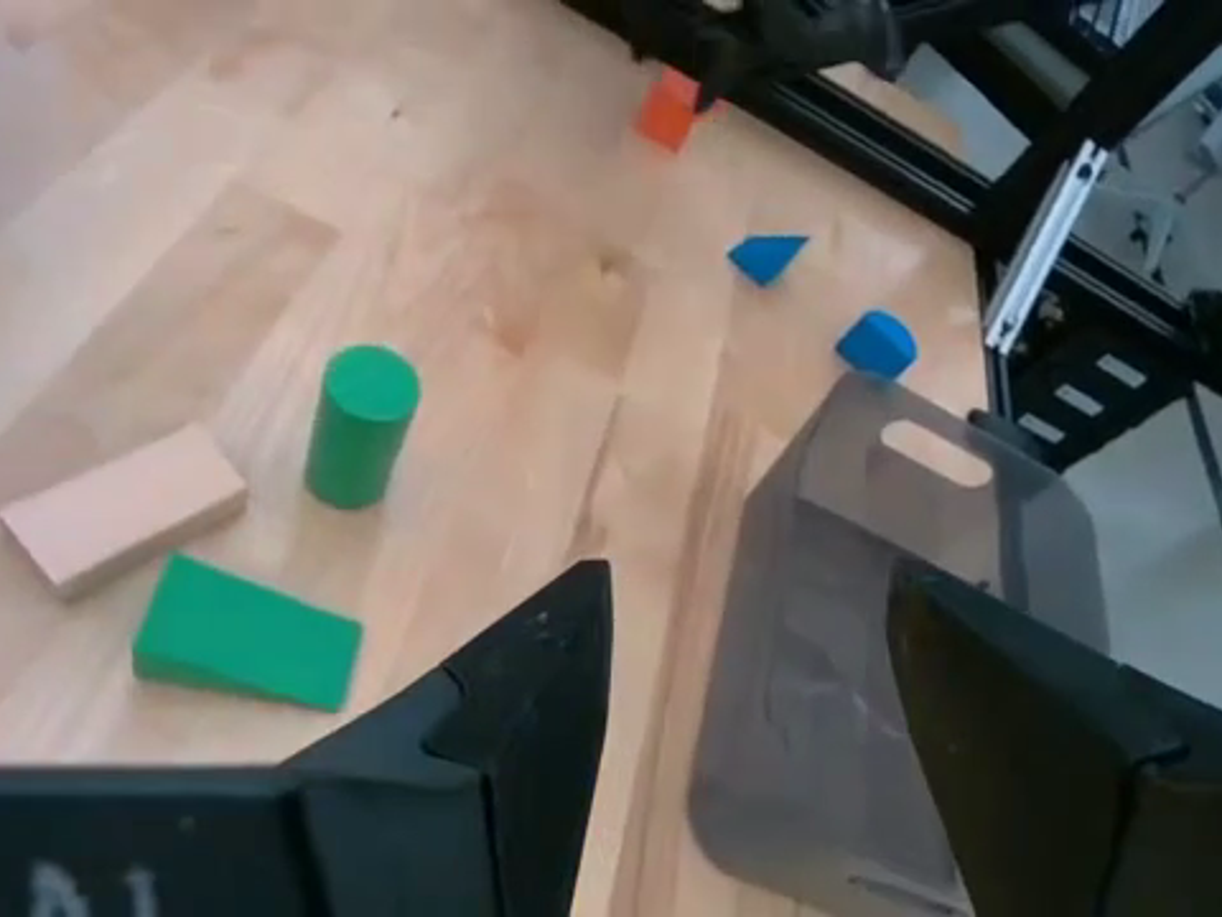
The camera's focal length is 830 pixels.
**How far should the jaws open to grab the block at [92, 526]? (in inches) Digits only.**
1.3

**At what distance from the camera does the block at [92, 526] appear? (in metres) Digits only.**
0.244

